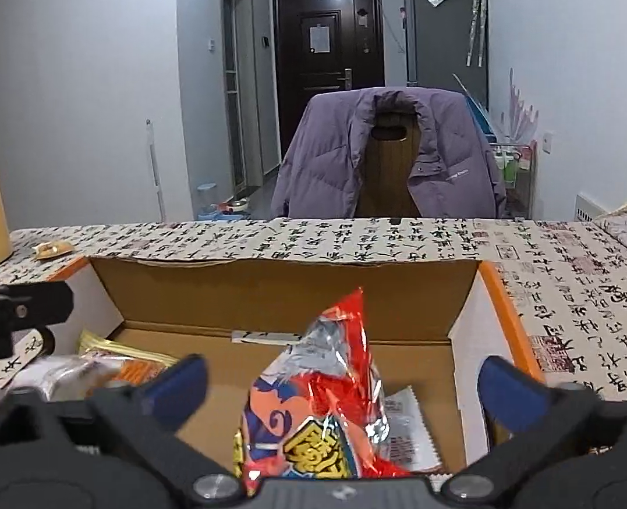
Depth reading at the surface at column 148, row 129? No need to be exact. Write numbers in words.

two hundred sixty-three centimetres

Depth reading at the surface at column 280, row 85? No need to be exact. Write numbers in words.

four hundred fifty-two centimetres

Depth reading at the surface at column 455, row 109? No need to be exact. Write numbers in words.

one hundred five centimetres

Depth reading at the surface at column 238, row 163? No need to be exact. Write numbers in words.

three hundred seventy-five centimetres

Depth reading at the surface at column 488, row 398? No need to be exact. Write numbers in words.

twelve centimetres

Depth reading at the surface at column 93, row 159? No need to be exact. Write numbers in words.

two hundred seventy-five centimetres

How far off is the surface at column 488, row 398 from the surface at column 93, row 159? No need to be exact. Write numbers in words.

three hundred seventeen centimetres

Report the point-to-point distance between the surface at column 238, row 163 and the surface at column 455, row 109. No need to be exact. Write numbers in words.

two hundred ninety-three centimetres

